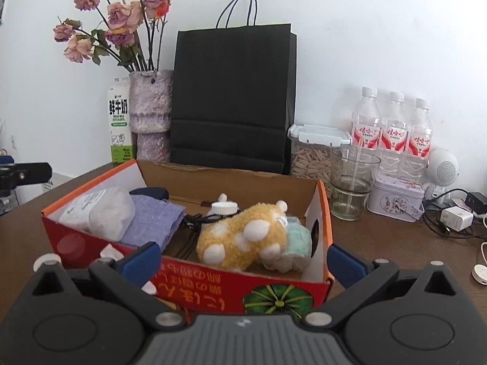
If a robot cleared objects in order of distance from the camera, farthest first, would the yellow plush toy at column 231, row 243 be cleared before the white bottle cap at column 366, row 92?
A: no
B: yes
A: no
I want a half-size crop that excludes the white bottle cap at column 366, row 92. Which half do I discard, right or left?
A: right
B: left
A: right
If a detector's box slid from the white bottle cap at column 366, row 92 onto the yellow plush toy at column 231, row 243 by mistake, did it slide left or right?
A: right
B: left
B: left
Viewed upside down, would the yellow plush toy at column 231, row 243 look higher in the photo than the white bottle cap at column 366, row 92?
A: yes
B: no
A: yes
